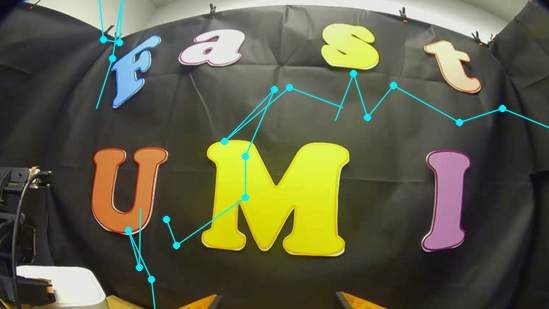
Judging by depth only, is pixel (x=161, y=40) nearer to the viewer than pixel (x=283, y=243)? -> no
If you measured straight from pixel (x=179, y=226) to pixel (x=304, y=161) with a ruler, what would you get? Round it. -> 39 cm
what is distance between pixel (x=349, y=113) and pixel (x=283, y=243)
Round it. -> 43 cm
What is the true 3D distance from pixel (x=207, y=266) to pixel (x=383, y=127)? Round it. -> 65 cm
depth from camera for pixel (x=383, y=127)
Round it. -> 59 cm
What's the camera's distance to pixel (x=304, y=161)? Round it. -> 58 cm
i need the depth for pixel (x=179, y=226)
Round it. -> 57 cm
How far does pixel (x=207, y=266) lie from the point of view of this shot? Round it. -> 54 cm
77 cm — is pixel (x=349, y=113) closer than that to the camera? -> yes
